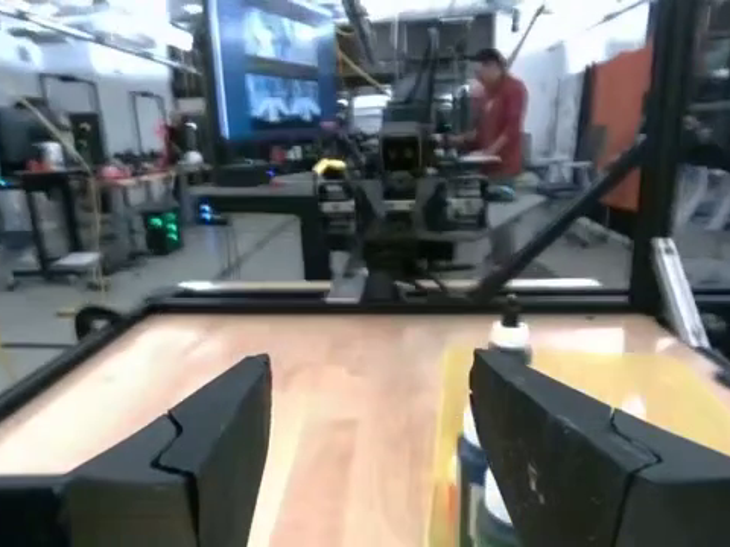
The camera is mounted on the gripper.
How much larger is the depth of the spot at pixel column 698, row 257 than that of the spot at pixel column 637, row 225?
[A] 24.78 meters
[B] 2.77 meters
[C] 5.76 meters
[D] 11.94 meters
B
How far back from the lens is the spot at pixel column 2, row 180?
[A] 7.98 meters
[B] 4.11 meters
B
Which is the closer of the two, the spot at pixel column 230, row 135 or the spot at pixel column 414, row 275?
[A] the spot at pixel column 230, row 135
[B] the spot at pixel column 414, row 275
B
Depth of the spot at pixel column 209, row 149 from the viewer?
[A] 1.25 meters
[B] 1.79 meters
A
